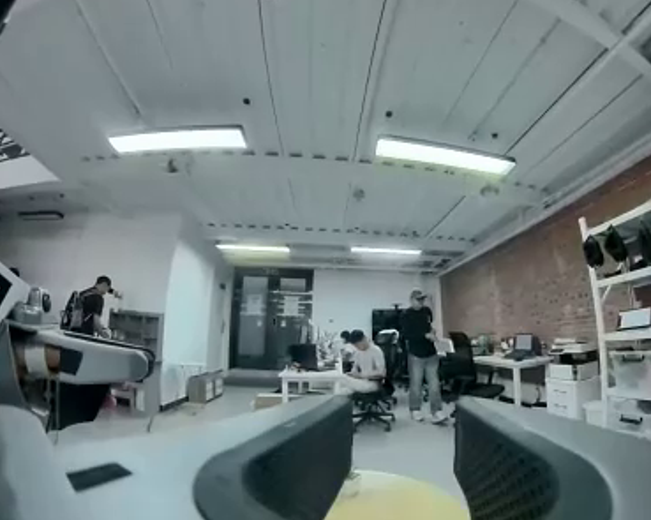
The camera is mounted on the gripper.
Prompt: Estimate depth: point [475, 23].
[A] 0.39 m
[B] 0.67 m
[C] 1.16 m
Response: C

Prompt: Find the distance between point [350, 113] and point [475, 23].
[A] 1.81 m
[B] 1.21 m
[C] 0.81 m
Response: B

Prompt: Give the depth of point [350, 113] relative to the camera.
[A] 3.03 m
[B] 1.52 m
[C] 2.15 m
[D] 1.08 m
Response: C

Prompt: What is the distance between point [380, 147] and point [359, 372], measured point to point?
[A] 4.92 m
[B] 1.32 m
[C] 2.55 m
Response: C

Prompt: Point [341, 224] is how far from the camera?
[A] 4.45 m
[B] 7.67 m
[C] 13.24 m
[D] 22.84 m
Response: A

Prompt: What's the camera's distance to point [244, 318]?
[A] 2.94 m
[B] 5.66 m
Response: B

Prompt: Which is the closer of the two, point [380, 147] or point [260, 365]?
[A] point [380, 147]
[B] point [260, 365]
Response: A

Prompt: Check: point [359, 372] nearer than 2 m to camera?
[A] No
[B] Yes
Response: A

